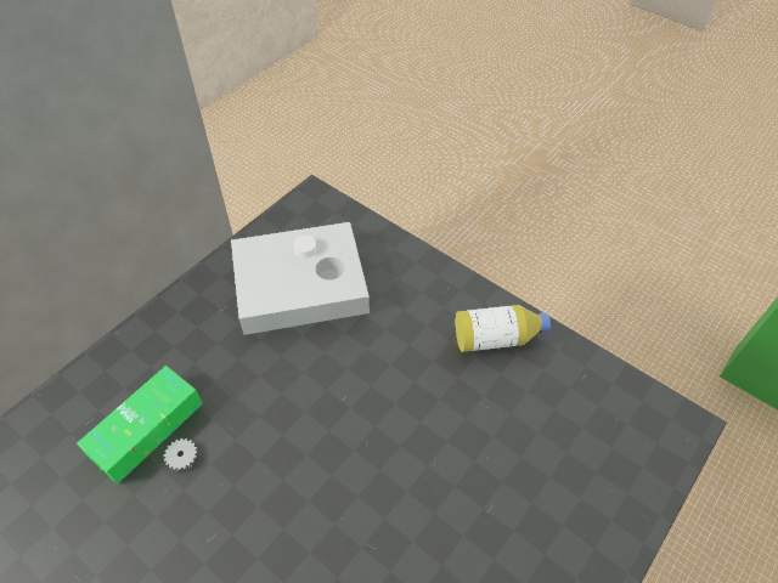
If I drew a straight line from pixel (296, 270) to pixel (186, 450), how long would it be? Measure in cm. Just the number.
32.4

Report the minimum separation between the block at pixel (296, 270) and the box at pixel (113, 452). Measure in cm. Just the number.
12.4

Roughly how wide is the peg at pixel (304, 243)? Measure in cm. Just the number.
3.6

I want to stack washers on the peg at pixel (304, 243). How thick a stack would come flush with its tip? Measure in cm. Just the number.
1.6

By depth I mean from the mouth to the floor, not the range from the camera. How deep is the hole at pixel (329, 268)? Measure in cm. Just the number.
3.1

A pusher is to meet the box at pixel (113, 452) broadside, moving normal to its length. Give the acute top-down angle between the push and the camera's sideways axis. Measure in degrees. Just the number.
37

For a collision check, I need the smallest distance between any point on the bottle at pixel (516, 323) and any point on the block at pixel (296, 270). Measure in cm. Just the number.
13.9

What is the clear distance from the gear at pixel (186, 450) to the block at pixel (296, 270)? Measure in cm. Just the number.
19.0

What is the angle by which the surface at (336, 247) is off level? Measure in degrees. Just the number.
0

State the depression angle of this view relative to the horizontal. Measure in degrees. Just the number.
53

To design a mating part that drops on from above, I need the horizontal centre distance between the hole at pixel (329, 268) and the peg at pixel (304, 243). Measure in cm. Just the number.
5.8

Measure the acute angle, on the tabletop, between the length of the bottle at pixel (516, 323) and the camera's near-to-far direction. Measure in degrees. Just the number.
81

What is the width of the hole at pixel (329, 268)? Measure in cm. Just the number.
4.8

